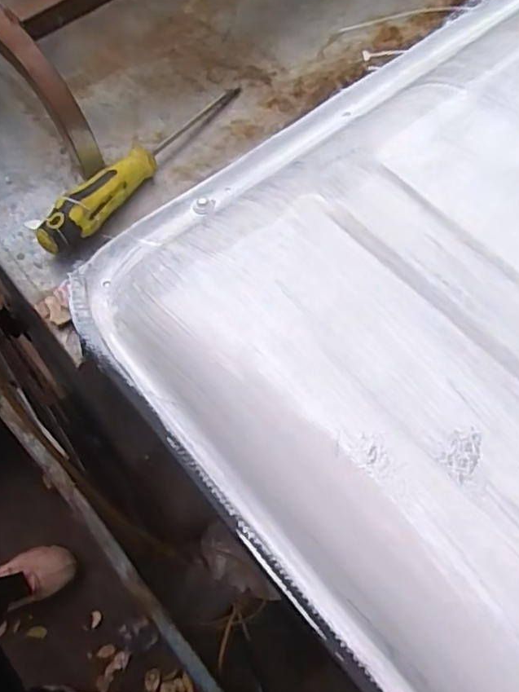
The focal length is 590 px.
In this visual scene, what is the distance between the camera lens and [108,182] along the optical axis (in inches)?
17.16

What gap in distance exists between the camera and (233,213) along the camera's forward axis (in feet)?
1.35

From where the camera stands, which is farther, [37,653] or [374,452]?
[37,653]

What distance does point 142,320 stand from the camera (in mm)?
388

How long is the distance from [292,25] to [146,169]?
0.22 meters

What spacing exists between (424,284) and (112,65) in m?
0.36

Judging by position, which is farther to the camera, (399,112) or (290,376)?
(399,112)

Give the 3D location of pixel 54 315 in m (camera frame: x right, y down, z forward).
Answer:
(-0.147, -0.021, 0.409)

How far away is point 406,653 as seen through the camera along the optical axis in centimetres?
32.0

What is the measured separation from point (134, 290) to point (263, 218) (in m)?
0.10

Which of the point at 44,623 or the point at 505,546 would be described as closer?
the point at 505,546

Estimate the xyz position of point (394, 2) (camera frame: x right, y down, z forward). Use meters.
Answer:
(0.120, -0.312, 0.581)

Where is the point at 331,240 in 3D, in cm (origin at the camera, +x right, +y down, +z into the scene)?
(4.3, -6.5, 38.4)

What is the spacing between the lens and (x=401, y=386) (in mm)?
344

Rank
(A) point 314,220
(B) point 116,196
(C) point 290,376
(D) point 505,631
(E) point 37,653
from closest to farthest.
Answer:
1. (D) point 505,631
2. (C) point 290,376
3. (A) point 314,220
4. (B) point 116,196
5. (E) point 37,653

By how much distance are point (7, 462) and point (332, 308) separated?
1.30m

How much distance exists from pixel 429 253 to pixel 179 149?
0.23 meters

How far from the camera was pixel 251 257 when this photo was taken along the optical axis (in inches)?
15.13

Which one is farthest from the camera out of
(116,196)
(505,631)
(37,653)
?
(37,653)

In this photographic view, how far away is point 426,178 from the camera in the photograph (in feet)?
1.33

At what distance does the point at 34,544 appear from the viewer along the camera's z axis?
4.320ft

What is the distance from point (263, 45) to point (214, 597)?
1096 mm

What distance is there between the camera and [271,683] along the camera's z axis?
1261mm
